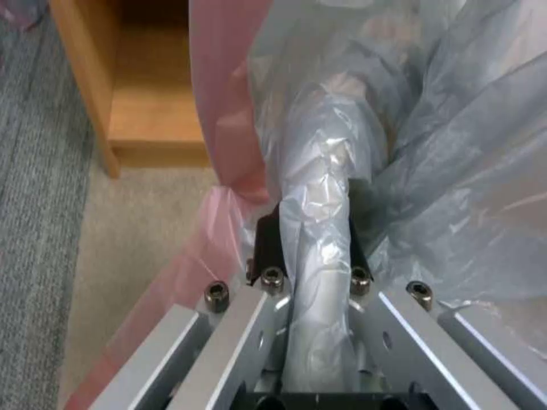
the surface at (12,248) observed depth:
14.5 inches
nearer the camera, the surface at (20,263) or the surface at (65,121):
The surface at (20,263)
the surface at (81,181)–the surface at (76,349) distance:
7.4 inches
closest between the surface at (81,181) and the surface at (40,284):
The surface at (40,284)
